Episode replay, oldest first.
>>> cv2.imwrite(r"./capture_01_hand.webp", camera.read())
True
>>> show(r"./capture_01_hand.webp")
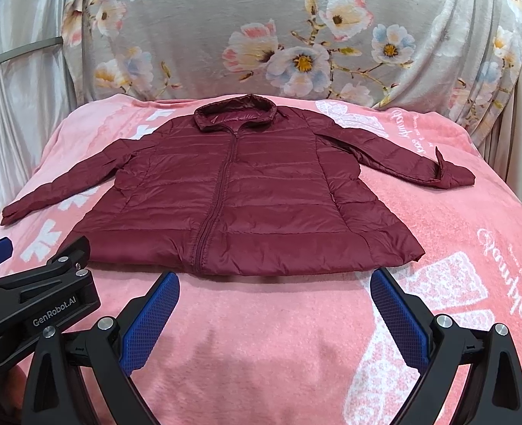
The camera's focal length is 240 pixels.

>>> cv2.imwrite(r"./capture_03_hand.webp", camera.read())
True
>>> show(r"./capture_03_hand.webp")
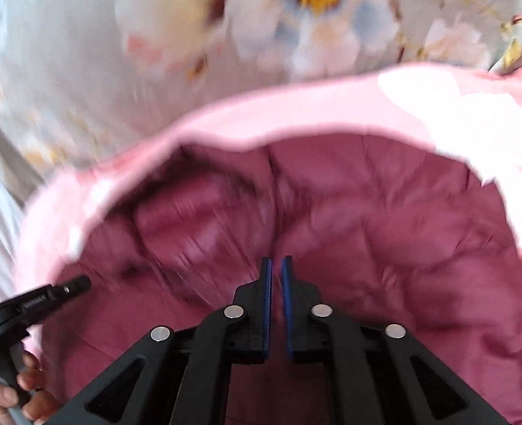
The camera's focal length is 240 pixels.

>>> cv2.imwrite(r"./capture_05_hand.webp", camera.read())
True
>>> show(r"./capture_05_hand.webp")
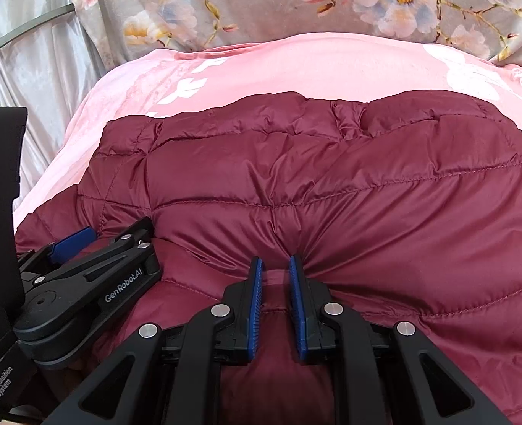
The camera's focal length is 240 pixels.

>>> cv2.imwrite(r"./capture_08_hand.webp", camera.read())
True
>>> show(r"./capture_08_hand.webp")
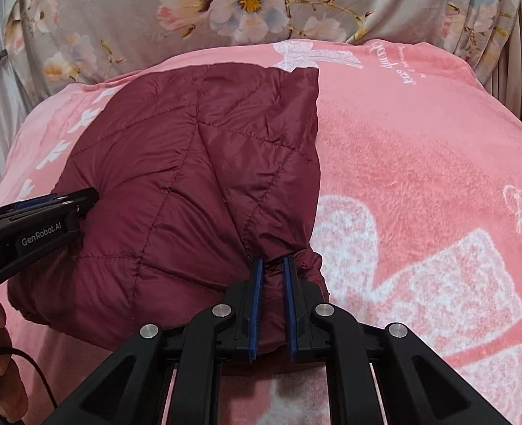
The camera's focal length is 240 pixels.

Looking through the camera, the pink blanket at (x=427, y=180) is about 18 cm away.
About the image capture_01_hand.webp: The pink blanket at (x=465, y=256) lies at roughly 26 cm from the camera.
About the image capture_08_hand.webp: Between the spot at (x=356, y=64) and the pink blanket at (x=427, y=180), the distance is 38 cm.
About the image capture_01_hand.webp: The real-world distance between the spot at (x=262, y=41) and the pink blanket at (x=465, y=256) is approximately 75 cm.
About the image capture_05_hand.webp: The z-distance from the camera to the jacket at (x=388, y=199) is 10 cm.
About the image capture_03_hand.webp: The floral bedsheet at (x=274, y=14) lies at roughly 22 cm from the camera.
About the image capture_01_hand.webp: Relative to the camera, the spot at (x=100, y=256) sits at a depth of 25 cm.
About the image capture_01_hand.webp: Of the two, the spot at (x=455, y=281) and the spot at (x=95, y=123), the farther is the spot at (x=95, y=123).
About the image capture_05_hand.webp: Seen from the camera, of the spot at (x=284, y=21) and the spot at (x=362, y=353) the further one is the spot at (x=284, y=21).
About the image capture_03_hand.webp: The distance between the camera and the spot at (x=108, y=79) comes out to 27 cm.
